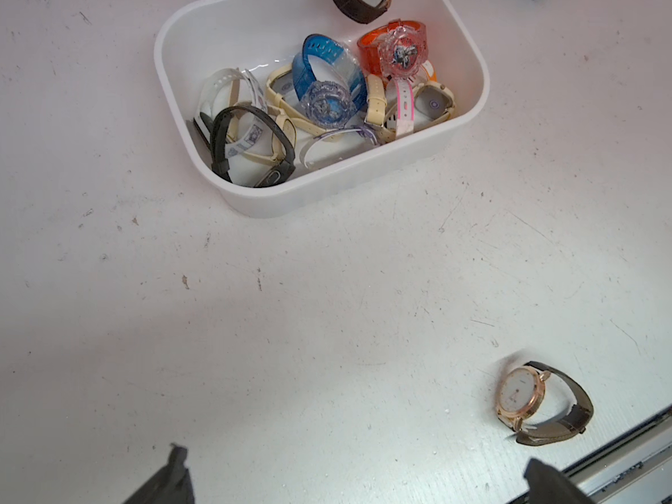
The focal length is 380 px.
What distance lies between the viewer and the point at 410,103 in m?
0.324

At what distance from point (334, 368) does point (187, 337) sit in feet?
0.369

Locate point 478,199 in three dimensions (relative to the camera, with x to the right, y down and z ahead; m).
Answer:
(0.132, -0.045, 0.349)

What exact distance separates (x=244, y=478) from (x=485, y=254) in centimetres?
25.3

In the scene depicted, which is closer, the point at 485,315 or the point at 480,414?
the point at 480,414

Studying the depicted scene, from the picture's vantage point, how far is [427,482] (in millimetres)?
271

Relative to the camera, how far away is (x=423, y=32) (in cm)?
35.6

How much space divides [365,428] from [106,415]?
0.598 feet

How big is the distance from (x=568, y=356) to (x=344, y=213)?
0.221 m

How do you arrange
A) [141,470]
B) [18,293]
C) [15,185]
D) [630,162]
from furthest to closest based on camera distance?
[630,162]
[15,185]
[18,293]
[141,470]

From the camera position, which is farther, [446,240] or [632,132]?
[632,132]

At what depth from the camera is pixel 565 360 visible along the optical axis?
1.011ft

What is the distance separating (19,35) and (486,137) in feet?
1.414

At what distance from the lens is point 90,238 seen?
1.002ft

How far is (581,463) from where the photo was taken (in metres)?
0.285

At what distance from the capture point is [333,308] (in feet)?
0.999

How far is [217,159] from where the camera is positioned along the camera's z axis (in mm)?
313

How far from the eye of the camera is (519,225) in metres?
0.344

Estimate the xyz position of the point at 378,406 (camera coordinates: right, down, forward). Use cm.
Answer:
(3.3, 11.0, 28.4)

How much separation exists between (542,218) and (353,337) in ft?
0.681

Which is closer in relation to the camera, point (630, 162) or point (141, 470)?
point (141, 470)

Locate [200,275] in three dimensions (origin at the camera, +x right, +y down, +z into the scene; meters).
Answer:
(-0.105, 0.018, 0.304)

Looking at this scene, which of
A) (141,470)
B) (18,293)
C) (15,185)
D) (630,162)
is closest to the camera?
(141,470)
